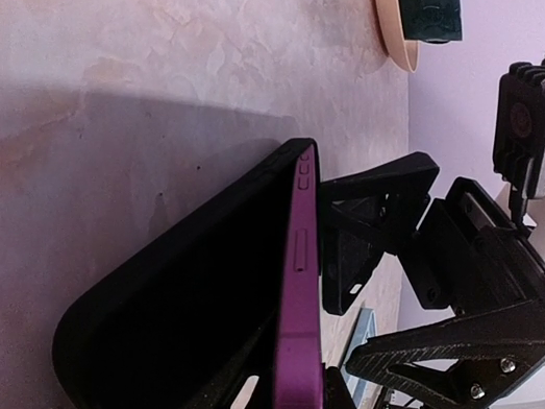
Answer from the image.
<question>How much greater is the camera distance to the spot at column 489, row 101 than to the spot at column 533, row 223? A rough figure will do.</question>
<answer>~0.40 metres</answer>
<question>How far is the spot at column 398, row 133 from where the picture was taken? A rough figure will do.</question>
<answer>~0.48 metres</answer>
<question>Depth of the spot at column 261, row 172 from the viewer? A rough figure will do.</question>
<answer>~0.15 metres</answer>
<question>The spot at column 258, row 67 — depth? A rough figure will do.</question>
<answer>~0.15 metres</answer>
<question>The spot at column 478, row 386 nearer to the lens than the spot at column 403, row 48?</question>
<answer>yes</answer>
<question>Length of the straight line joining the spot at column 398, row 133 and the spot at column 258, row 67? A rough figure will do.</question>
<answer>~0.38 metres</answer>
